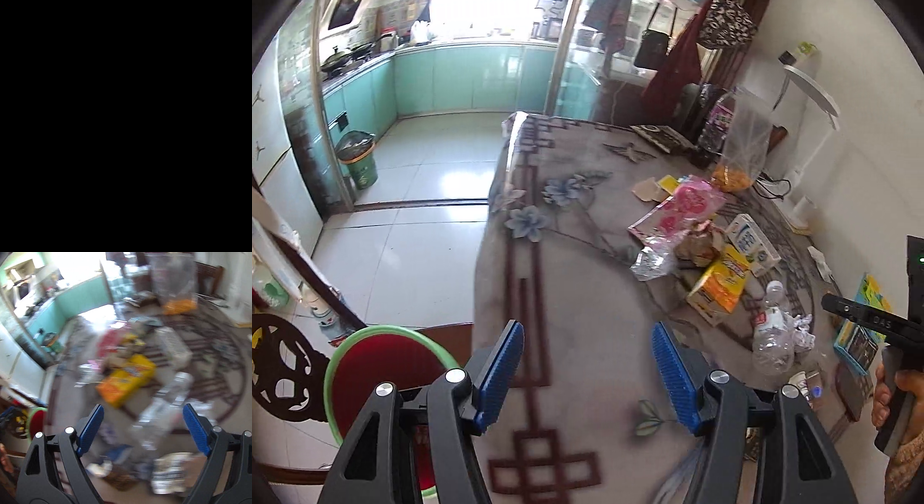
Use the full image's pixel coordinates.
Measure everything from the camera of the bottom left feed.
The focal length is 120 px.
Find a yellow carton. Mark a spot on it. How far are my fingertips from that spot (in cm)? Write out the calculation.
Where the fingertips would meet: at (144, 406), depth: about 12.9 cm
Yellow carton: at (125, 380), depth: about 25.9 cm
Forward = object depth - fingertip depth = 25.9 - 12.9 = 13.0 cm
Right of the fingertips: about -4.1 cm
Down from the fingertips: about -2.2 cm
Distance = sqrt(forward^2 + right^2 + down^2) = sqrt(13.0^2 + (-4.1)^2 + (-2.2)^2) = 13.8 cm
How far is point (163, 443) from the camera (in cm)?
21.3
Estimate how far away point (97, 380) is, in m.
0.311
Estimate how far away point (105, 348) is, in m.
0.314
